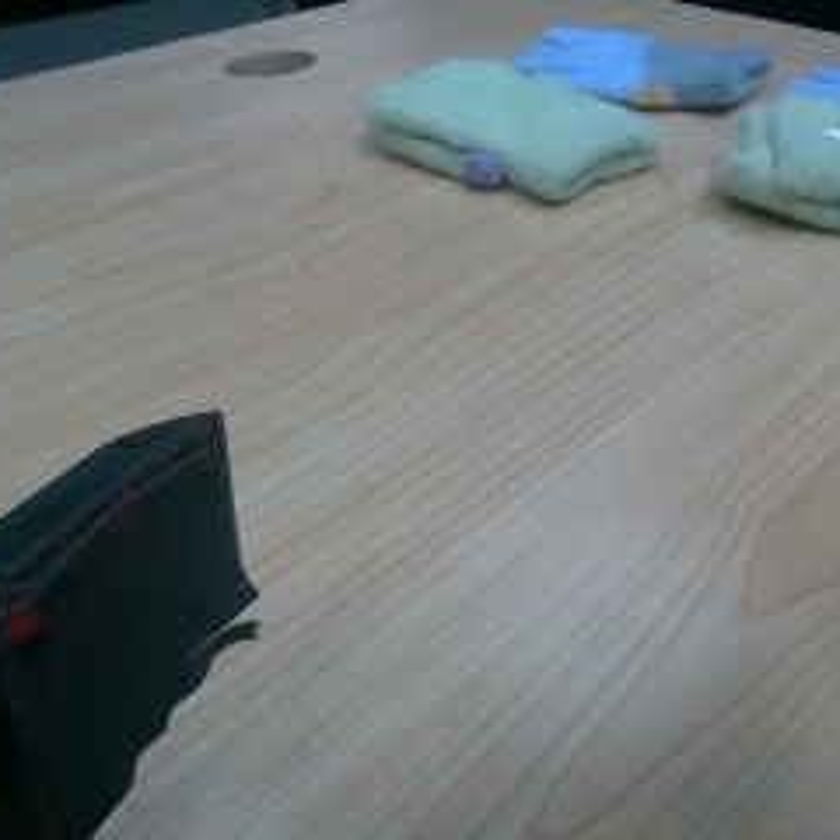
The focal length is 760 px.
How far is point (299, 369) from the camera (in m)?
0.209
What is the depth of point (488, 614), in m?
0.148
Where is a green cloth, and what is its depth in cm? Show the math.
Position in the image: (568, 141)
Edge pixels: (375, 93), (649, 164)
Size in the image = sqrt((649 - 375)^2 + (164 - 93)^2) = 283 px
Actual size ≈ 11.5 cm
Distance = focal length * actual size / size in the image = 760 * 11.5 / 283 = 30.9 cm
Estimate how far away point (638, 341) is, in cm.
21.5
